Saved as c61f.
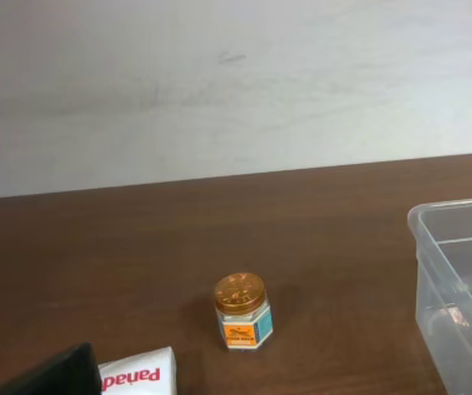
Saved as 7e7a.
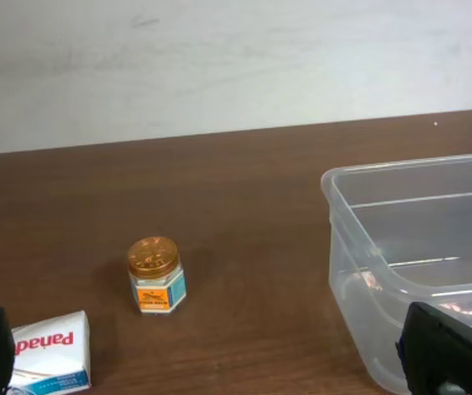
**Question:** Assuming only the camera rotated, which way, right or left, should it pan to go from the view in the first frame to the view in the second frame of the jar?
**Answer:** Right.

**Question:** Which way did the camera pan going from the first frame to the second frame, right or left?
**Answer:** Right.

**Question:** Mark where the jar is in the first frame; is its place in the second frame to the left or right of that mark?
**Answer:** Left.

